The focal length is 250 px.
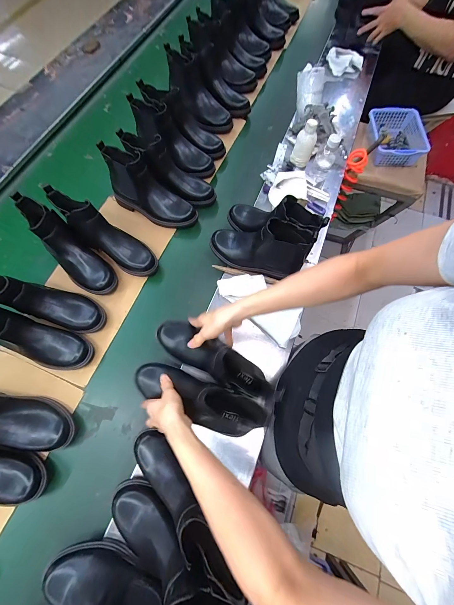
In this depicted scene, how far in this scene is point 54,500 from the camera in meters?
0.529

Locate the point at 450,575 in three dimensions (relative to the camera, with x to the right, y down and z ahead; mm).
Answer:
(130, 159, 146)

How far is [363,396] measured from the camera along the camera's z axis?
235mm

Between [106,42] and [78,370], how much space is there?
53.07 inches

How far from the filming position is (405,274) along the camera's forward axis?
31.7 centimetres

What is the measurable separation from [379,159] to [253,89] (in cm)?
55.2

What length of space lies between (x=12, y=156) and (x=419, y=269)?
3.908 ft

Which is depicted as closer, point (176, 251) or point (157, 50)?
point (176, 251)

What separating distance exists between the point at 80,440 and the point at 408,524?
62.3 centimetres

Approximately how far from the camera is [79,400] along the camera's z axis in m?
0.588

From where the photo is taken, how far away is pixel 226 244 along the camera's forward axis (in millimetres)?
670

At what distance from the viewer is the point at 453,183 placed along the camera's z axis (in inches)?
76.62

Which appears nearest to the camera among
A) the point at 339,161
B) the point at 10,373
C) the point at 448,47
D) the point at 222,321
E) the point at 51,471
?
the point at 222,321

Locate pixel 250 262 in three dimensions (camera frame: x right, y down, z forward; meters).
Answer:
(0.060, -0.102, 0.646)

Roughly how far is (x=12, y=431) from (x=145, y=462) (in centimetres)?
29.0

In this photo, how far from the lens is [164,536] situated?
415mm

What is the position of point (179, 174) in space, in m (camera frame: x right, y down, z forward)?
(-0.142, -0.386, 0.756)

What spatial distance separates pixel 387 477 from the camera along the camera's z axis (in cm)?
18.7

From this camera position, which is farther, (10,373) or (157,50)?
(157,50)

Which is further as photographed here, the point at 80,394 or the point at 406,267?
the point at 80,394

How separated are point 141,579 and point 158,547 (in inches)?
2.21

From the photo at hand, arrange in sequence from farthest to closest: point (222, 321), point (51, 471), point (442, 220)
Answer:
point (442, 220) → point (51, 471) → point (222, 321)

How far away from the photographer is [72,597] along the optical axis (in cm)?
40.1
